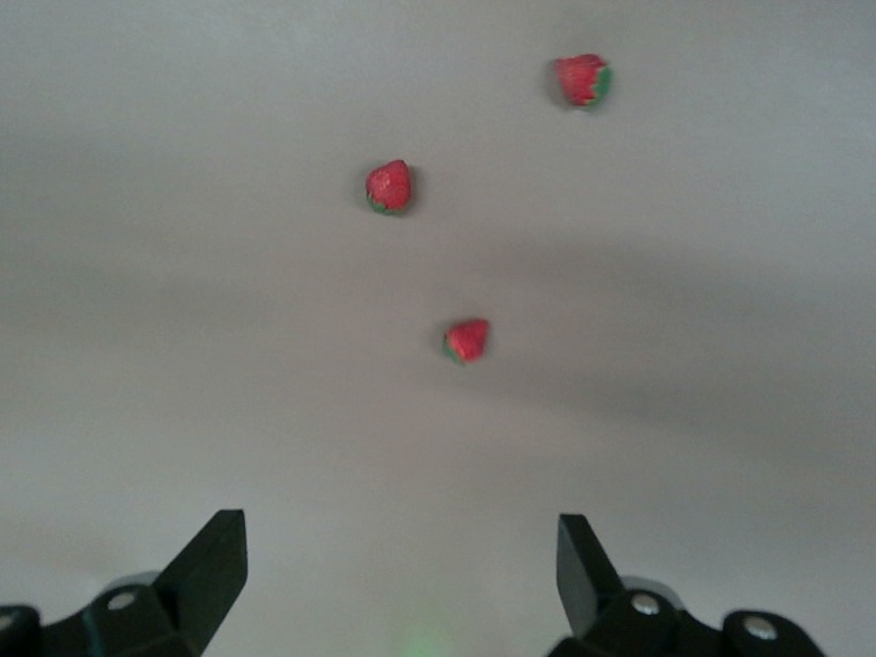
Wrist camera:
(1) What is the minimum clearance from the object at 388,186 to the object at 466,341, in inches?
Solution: about 3.8in
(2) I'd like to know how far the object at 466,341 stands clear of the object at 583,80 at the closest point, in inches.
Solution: about 6.4in
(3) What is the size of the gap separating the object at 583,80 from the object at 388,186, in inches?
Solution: about 4.4in
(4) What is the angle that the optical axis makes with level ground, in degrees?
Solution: about 68°
